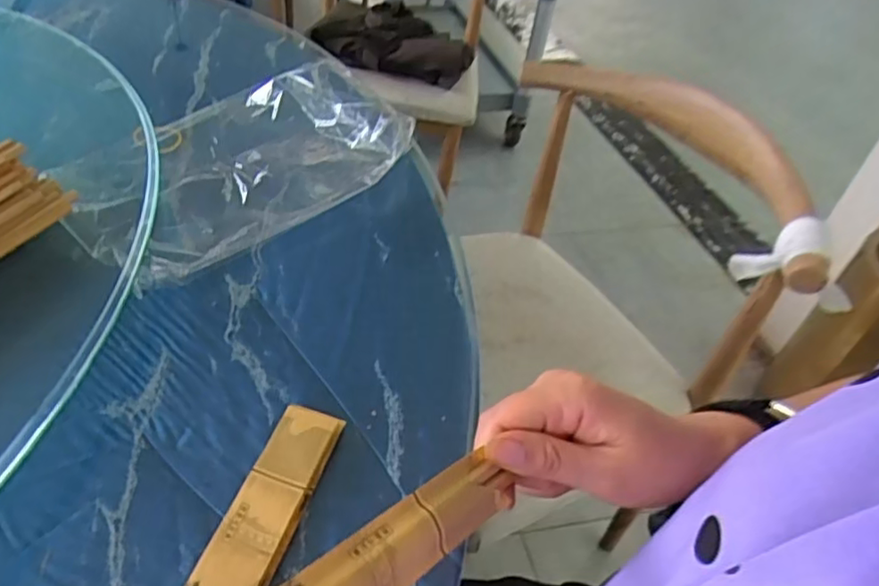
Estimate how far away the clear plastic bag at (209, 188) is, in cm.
52.8
